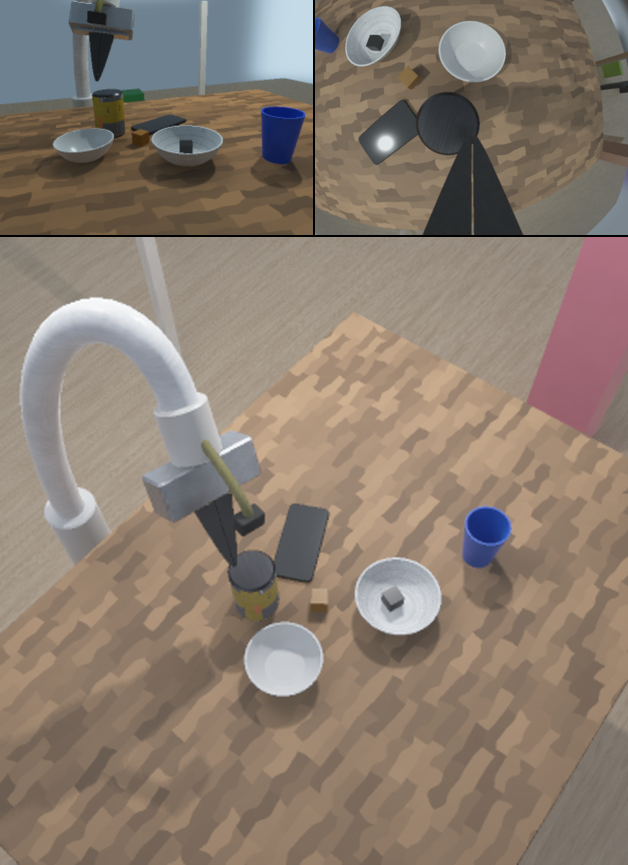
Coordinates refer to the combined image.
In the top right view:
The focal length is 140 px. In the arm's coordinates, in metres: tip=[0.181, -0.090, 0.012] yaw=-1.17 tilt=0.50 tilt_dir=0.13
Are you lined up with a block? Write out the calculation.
Block: pixel (409, 78)
Where the gripper would land: (468, 131)
Error right in the picture: about -0.095 m
Error up in the picture: about 0.076 m
Picture right, in the arm's axes = (cos(yaw), sin(yaw)) = (cos(-1.17), sin(-1.17)) = (0.390, -0.921)
Picture up, in the arm's axes = (-sin(yaw), cos(yaw)) = (0.921, 0.390)
Move = error right * picture right + error up * picture up = -0.095 * (0.390, -0.921) + 0.076 * (0.921, 0.390) = (0.033, 0.117) m
New position = tip + move = (0.181, -0.090) + (0.033, 0.117) = (0.214, 0.027) m
Distance to move = sqrt(0.033^2 + 0.117^2) = 0.122 m
Lined up (within 0.02 m)? 0.122 >= 0.02, so no
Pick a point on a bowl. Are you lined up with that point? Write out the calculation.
Bowl: pixel (472, 51)
Where the gripper would land: (468, 131)
Error right in the picture: about 0.020 m
Error up in the picture: about 0.138 m
Picture right, in the arm's axes = (cos(yaw), sin(yaw)) = (cos(-1.17), sin(-1.17)) = (0.390, -0.921)
Picture up, in the arm's axes = (-sin(yaw), cos(yaw)) = (0.921, 0.390)
Move = error right * picture right + error up * picture up = 0.020 * (0.390, -0.921) + 0.138 * (0.921, 0.390) = (0.135, 0.035) m
New position = tip + move = (0.181, -0.090) + (0.135, 0.035) = (0.316, -0.055) m
Distance to move = sqrt(0.135^2 + 0.035^2) = 0.139 m
Lined up (within 0.02 m)? 0.139 >= 0.02, so no
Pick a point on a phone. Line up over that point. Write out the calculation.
Phone: pixel (389, 132)
Where the gripper would land: (468, 131)
Error right in the picture: about -0.143 m
Error up in the picture: about -0.025 m
Picture right, in the arm's axes = (cos(yaw), sin(yaw)) = (cos(-1.17), sin(-1.17)) = (0.390, -0.921)
Picture up, in the arm's axes = (-sin(yaw), cos(yaw)) = (0.921, 0.390)
Move = error right * picture right + error up * picture up = -0.143 * (0.390, -0.921) + (-0.025) * (0.921, 0.390) = (-0.079, 0.122) m
New position = tip + move = (0.181, -0.090) + (-0.079, 0.122) = (0.102, 0.032) m
Distance to move = sqrt((-0.079)^2 + 0.122^2) = 0.145 m
Lined up already (within 0.02 m)? 0.145 >= 0.02, so no
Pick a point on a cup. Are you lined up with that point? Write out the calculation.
Cup: pixel (332, 42)
Where the gripper would land: (468, 131)
Error right in the picture: about -0.336 m
Error up in the picture: about 0.178 m
Picture right, in the arm's axes = (cos(yaw), sin(yaw)) = (cos(-1.17), sin(-1.17)) = (0.390, -0.921)
Picture up, in the arm's axes = (-sin(yaw), cos(yaw)) = (0.921, 0.390)
Move = error right * picture right + error up * picture up = -0.336 * (0.390, -0.921) + 0.178 * (0.921, 0.390) = (0.033, 0.379) m
New position = tip + move = (0.181, -0.090) + (0.033, 0.379) = (0.214, 0.289) m
Distance to move = sqrt(0.033^2 + 0.379^2) = 0.380 m
Lined up (within 0.02 m)? 0.380 >= 0.02, so no
